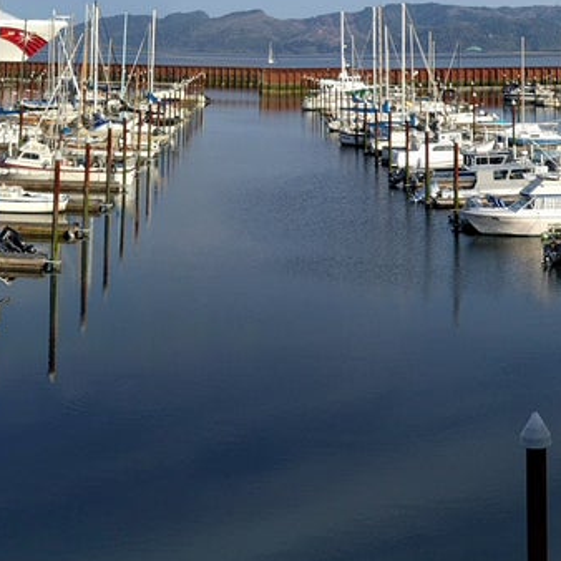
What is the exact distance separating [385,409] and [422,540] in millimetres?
5055

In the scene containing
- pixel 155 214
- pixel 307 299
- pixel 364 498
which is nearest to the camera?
pixel 364 498

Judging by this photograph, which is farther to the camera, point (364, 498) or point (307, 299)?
point (307, 299)

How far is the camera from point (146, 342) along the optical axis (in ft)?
77.8

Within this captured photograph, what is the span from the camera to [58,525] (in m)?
15.2

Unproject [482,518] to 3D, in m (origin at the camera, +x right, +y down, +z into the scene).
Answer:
(2.19, 2.58, 15.64)

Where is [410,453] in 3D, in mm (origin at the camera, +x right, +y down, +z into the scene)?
(1629, 2166, 17976)

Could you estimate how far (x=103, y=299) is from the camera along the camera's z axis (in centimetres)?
2698

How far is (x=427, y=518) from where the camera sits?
51.3ft

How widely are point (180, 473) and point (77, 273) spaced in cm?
1277

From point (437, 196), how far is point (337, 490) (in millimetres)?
23742

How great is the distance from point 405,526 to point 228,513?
1.93 meters

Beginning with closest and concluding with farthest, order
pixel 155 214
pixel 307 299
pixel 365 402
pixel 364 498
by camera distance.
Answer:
1. pixel 364 498
2. pixel 365 402
3. pixel 307 299
4. pixel 155 214

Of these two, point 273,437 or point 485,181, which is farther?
point 485,181

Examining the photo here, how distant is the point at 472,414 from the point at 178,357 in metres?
5.23

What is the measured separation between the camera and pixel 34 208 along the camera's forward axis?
33.5 metres

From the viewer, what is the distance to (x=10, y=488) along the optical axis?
16.2 meters

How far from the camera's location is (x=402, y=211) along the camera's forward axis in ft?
128

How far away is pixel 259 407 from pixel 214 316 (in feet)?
20.9

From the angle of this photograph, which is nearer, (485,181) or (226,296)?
(226,296)

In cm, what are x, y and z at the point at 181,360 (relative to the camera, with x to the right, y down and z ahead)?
(-156, 127, 2253)

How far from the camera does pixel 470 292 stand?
2837 cm

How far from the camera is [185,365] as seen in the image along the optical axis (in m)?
22.2
